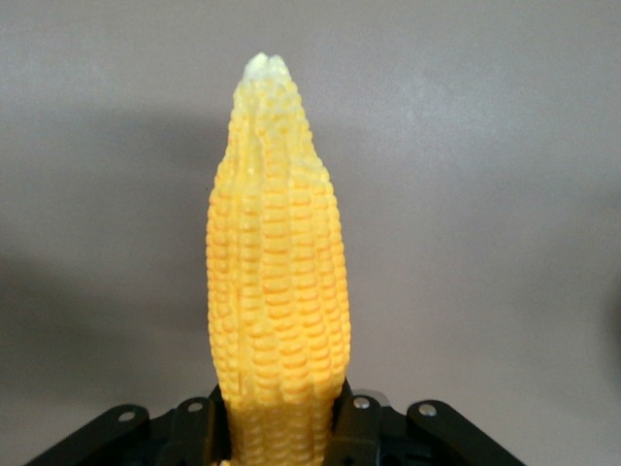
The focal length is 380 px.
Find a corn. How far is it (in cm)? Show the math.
Location: (277, 276)
Edge pixels: (206, 262), (343, 257)
Apparent size = sqrt((343 - 206)^2 + (262 - 257)^2) = 137 px
Real size ≈ 4.2 cm
Depth = focal length * real size / apparent size = 380 * 4.2 / 137 = 11.6 cm
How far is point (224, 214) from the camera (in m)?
0.109
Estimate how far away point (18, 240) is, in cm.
31.1
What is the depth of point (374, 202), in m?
0.296
